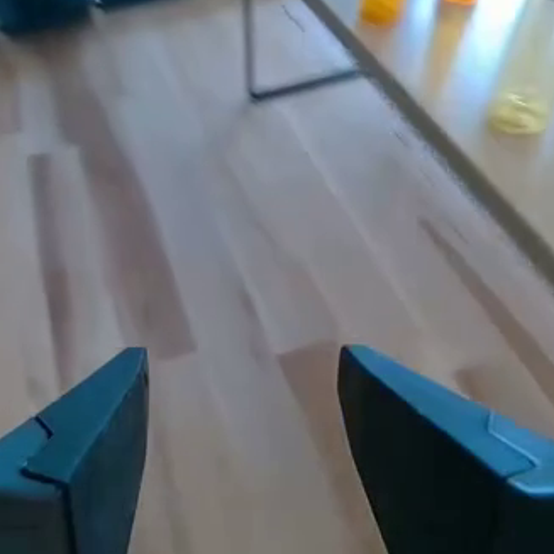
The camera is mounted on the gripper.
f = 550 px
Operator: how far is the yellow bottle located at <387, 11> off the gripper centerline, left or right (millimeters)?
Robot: 84 millimetres to the right
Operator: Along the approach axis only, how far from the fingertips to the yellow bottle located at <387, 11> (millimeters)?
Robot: 211 millimetres
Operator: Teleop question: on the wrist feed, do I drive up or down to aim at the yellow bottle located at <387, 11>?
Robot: up
